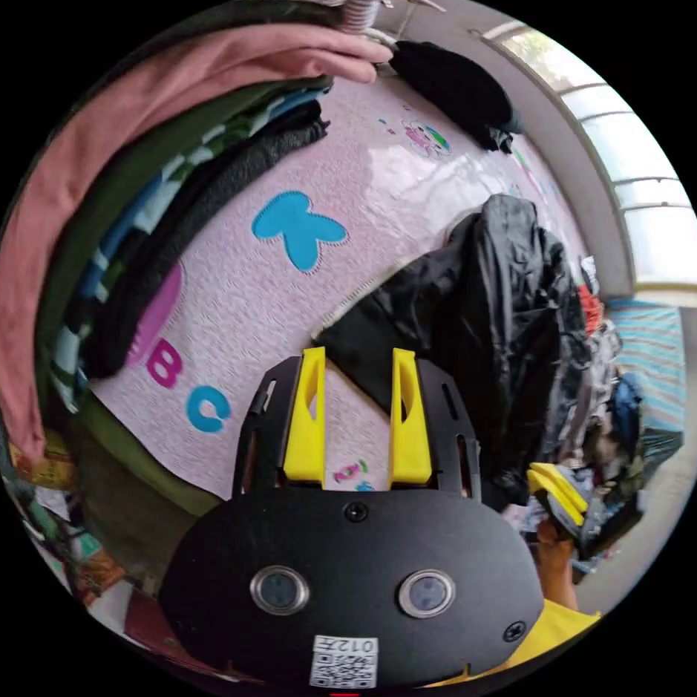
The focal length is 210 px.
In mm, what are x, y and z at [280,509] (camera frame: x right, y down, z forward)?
(-19, 44, 45)

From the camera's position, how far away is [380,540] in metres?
0.038

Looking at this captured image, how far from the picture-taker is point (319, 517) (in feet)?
0.143

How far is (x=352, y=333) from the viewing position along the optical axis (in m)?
0.120

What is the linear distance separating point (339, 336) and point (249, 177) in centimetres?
11.0

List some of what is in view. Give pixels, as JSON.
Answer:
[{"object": "mat", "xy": [286, 288]}]

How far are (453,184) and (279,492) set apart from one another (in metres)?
0.257

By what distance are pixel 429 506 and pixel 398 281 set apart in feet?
0.383

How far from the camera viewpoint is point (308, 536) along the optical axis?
1.54 inches

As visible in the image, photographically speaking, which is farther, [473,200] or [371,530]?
[473,200]

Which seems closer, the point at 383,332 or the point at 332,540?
the point at 332,540

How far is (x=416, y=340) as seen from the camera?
129 millimetres

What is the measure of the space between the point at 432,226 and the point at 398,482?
168 mm

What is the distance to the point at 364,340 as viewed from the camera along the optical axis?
12.4 centimetres

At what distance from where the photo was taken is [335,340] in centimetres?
11.4

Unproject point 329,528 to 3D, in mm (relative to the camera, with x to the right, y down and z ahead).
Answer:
(-5, 46, 41)

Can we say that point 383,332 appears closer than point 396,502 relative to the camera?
No

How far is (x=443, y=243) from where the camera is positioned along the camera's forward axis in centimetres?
14.3
